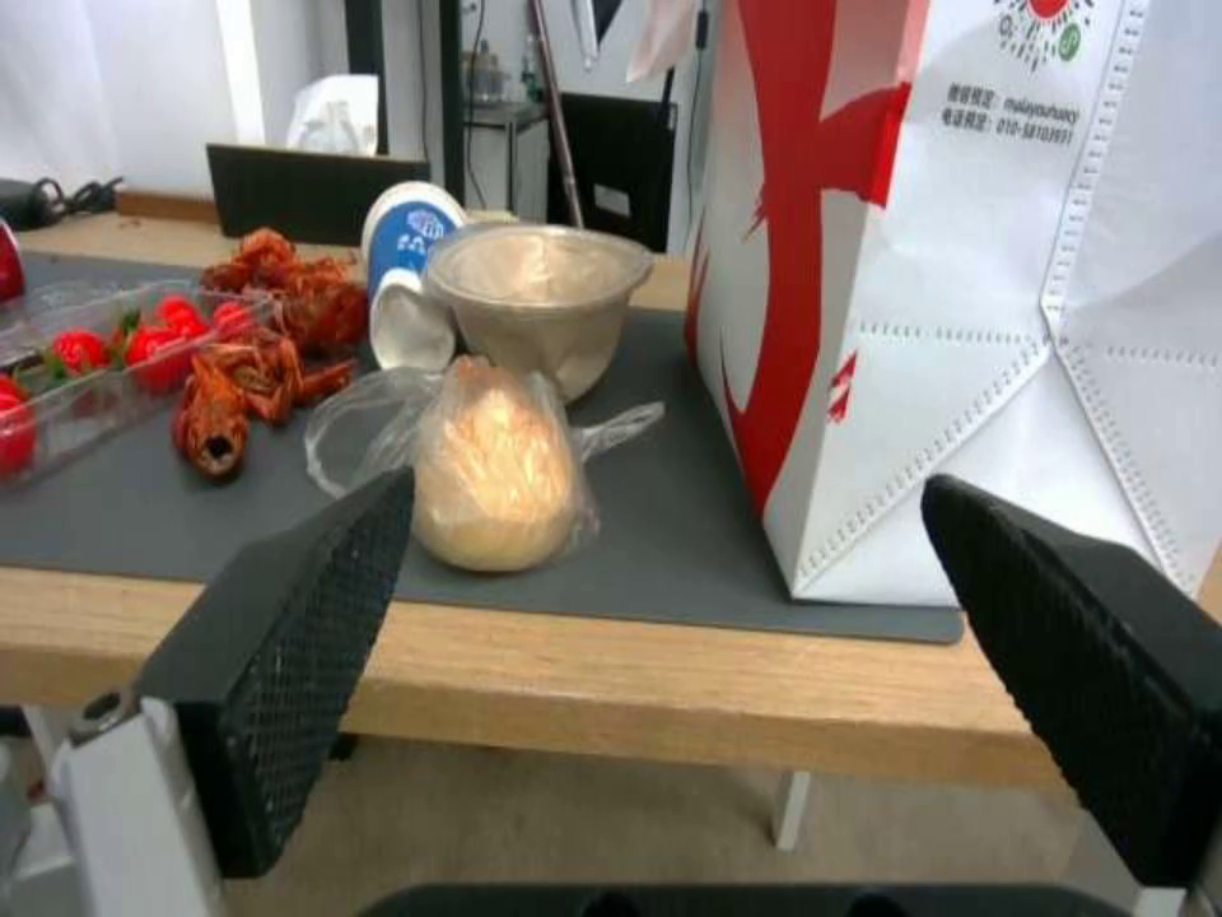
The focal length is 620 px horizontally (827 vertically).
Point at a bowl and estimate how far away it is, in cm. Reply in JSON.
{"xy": [545, 282], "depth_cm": 50.4}
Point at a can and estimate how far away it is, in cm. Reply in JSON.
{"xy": [414, 214], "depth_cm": 48.2}
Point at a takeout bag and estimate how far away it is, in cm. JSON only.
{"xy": [956, 259], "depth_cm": 23.4}
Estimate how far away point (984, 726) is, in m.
0.229
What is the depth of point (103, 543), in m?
0.281
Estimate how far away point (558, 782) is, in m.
1.150
